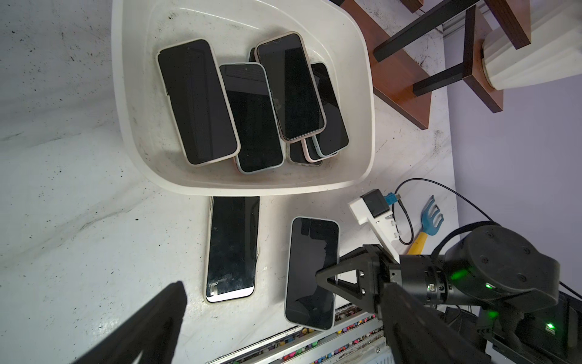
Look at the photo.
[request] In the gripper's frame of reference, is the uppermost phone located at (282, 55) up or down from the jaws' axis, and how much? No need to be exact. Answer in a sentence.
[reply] In the gripper's own frame, the vertical correction needed to align with the uppermost phone located at (282, 55) is 0.11 meters up.
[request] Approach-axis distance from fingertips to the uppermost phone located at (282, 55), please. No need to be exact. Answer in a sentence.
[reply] In the pointing direction, the distance still to close between the jaws and the uppermost phone located at (282, 55) is 0.30 meters.
